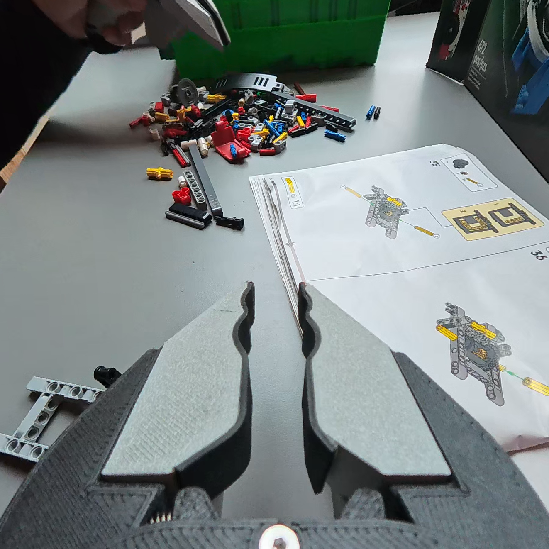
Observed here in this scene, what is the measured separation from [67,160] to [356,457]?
416 mm

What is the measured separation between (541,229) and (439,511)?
0.854ft

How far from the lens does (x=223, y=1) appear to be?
435 mm

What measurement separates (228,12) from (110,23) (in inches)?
5.46

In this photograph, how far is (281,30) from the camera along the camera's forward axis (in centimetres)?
46.0

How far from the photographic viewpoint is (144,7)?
0.358m

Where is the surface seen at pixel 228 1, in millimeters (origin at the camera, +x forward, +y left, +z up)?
(435, 53, 307)

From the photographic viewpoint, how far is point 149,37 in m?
0.378

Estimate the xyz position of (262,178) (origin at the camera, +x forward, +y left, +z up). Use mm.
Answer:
(319, 11, 82)

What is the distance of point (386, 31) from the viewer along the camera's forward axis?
23.01 inches

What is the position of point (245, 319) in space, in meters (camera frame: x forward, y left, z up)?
(0.108, 0.010, -0.016)

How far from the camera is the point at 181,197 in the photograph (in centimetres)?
30.2

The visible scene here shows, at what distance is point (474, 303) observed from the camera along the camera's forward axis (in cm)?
20.3

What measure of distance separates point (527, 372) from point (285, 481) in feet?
0.442

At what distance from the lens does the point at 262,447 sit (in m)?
0.156

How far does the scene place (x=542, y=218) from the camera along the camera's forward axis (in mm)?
252

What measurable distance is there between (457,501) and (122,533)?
5.8 cm
